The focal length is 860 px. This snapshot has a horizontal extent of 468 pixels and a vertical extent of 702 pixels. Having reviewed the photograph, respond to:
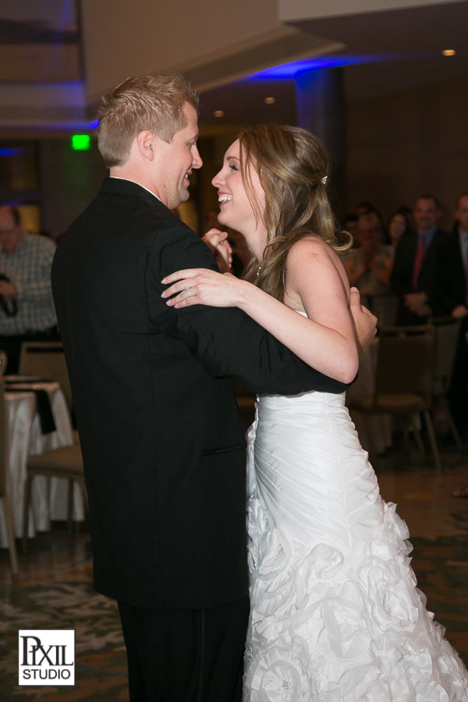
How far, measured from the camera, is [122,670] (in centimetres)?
313

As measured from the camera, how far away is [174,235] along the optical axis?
1.62 metres

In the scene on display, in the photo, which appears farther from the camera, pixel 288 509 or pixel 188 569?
pixel 288 509

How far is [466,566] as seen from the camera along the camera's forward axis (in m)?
4.14

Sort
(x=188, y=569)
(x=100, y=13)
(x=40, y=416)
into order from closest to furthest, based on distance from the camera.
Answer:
(x=188, y=569) < (x=40, y=416) < (x=100, y=13)

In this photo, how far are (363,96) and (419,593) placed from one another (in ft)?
31.9

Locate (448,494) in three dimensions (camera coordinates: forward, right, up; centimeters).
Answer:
(546, 136, -91)

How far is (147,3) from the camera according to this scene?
8945 millimetres

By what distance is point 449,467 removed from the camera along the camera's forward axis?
6.17 meters

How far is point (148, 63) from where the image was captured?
9.01m

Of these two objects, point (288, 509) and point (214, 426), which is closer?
point (214, 426)

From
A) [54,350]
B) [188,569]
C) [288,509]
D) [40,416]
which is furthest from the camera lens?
[54,350]

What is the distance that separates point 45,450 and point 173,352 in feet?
11.4

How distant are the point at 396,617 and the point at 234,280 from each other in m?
0.92

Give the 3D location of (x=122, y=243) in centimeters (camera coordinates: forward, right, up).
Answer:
(164, -21, 21)

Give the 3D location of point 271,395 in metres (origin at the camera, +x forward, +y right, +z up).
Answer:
(2.13, 0.09, -0.11)

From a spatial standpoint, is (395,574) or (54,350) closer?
(395,574)

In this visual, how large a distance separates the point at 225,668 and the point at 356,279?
5730mm

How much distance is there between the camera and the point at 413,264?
289 inches

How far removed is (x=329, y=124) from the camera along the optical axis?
859 centimetres

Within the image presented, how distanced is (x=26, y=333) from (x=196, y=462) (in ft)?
17.0

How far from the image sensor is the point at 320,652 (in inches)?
76.4

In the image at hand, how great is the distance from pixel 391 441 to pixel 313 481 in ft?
15.9
